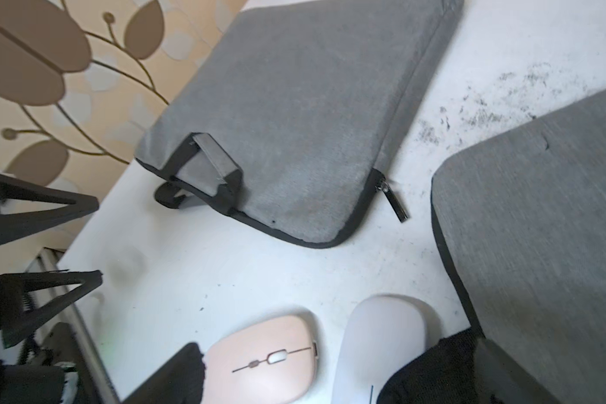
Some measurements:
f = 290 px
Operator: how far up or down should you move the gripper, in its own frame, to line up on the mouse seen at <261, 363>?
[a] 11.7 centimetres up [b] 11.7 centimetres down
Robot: b
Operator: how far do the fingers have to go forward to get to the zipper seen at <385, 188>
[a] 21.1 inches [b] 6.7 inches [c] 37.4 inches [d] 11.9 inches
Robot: b
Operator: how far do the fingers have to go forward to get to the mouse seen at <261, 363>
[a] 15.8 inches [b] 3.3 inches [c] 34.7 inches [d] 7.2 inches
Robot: b
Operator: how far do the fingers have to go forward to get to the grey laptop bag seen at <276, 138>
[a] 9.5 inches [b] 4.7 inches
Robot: a
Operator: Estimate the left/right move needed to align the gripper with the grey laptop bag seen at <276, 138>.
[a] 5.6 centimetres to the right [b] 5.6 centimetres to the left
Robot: b
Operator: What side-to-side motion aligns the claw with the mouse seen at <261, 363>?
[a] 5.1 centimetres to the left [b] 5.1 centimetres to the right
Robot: a
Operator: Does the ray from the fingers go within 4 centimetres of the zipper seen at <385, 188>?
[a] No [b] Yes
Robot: a
